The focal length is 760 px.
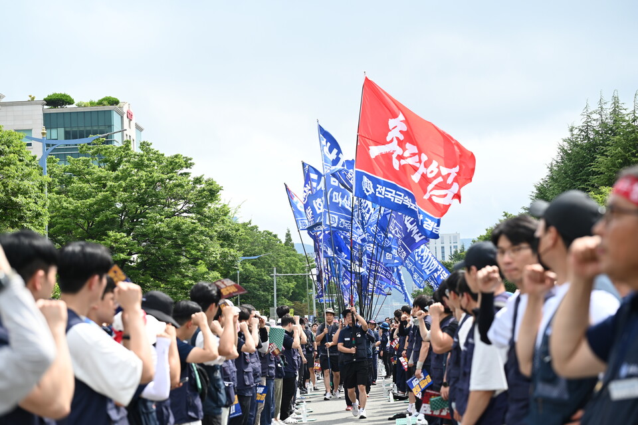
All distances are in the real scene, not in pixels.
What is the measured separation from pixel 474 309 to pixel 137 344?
2174 mm

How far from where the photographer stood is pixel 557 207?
3229 mm

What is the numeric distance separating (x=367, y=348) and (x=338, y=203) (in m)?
7.57

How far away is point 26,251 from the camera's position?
10.8 feet

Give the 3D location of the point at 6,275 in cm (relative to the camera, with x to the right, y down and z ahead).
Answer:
(-99, 20, 240)

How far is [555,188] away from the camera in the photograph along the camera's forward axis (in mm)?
56625

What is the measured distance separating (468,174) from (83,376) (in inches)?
515

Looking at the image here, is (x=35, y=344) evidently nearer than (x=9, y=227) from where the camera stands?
Yes

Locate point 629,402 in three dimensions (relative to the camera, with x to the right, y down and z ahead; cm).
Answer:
(95, 58, 232)

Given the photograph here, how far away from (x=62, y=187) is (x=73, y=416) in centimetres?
3861

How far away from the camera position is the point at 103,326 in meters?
7.82

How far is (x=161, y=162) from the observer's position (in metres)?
38.6

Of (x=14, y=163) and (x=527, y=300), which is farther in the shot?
(x=14, y=163)

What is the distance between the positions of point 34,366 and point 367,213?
2195 centimetres

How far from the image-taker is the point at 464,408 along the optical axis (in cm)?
536

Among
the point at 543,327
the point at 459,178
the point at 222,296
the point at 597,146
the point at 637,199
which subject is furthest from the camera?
the point at 597,146

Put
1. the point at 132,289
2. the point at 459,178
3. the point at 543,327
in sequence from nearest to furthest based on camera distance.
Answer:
the point at 543,327, the point at 132,289, the point at 459,178

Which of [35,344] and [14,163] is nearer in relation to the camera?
[35,344]

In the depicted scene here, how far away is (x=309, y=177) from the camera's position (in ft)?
83.7

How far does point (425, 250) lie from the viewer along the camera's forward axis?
24.8m

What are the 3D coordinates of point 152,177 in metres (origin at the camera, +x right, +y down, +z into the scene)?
(-7.91, -1.67, 36.09)

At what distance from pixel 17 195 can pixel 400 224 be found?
39.3ft

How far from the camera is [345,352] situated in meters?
17.0
